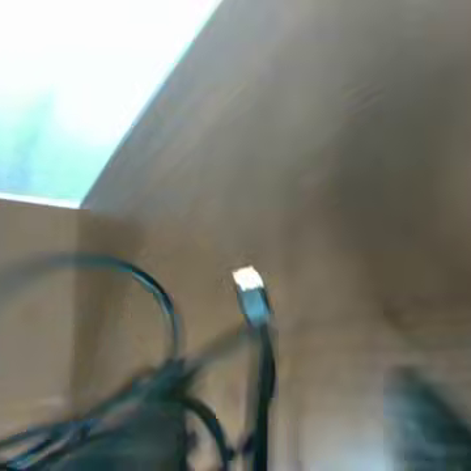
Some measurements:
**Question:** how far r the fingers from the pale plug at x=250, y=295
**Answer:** I'd put it at 26.8 centimetres.

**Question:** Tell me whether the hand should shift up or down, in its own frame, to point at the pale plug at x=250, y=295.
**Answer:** Go down.

